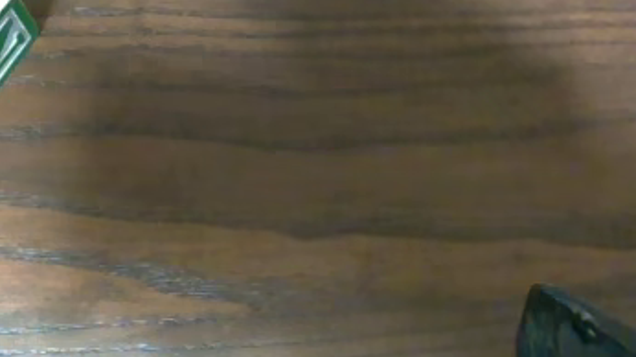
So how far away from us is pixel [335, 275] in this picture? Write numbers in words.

seven inches

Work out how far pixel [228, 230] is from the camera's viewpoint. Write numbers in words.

seven inches

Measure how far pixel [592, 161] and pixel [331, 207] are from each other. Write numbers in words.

three inches

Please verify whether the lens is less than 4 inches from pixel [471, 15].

no

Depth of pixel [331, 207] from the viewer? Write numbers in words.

seven inches

